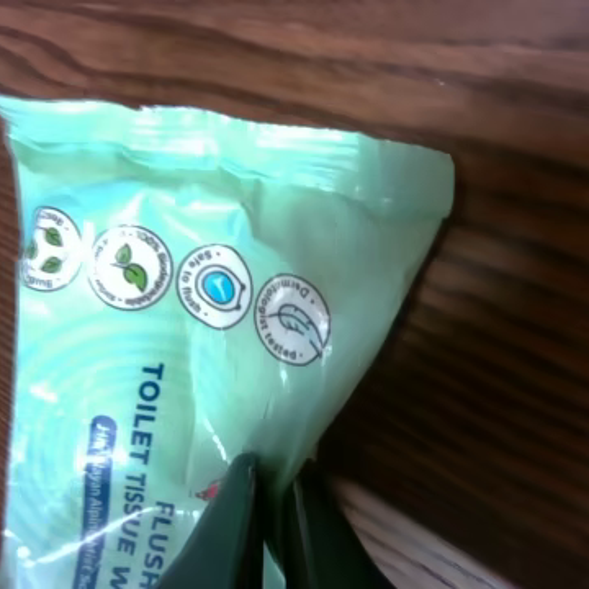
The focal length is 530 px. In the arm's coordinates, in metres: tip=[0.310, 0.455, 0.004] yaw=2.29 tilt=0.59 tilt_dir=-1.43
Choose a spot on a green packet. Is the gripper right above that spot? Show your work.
Green packet: at (226, 234)
Spot straight below the gripper: (273, 486)
Error right in the image ≈ -0.014 m
Error up in the image ≈ 0.044 m
Image right, in the arm's axes = (cos(yaw), sin(yaw)) = (cos(2.29), sin(2.29)) = (-0.659, 0.752)
Image up, in the arm's axes = (-sin(yaw), cos(yaw)) = (-0.752, -0.659)
Move = error right * image right + error up * image up = -0.014 * (-0.659, 0.752) + 0.044 * (-0.752, -0.659) = (-0.024, -0.040) m
Target = tip + move = (0.310, 0.455) + (-0.024, -0.040) = (0.286, 0.415) m
Distance to move = sqrt((-0.024)^2 + (-0.040)^2) = 0.047 m
Lined up (within 0.02 m)? 0.047 >= 0.02, so no
